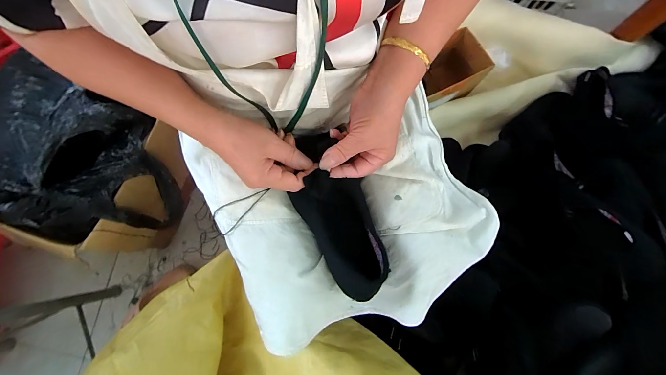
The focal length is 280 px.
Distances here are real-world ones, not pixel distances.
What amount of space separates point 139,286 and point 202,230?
0.231m

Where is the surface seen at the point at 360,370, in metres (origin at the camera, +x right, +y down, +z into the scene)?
(0.043, 0.290, 0.444)

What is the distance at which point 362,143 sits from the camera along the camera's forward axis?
1.012ft

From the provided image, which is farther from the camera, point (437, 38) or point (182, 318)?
point (182, 318)

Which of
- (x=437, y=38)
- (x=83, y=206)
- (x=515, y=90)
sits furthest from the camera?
(x=515, y=90)

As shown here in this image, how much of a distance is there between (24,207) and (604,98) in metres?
1.305

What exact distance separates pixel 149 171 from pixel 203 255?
1.052 feet

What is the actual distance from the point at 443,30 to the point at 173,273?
853 mm

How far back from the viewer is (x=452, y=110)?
0.820 m

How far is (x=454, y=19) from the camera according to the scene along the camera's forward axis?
0.289m

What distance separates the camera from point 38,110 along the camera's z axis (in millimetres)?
562

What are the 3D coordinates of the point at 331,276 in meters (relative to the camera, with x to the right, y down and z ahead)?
(-0.002, 0.121, 0.381)

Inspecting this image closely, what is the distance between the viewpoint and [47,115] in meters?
0.562

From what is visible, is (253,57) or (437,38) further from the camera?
(437,38)

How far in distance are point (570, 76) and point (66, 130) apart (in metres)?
1.204

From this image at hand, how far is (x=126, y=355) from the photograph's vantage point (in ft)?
1.469

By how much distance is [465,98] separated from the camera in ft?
2.684

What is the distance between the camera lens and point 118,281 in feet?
2.633

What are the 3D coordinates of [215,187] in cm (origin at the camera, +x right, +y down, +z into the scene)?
(-16.0, 0.0, 38.3)

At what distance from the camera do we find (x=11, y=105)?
552mm

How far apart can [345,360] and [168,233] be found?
2.113 feet

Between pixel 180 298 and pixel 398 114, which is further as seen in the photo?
pixel 180 298

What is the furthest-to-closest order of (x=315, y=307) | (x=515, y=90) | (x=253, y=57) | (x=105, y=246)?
(x=515, y=90) → (x=105, y=246) → (x=315, y=307) → (x=253, y=57)
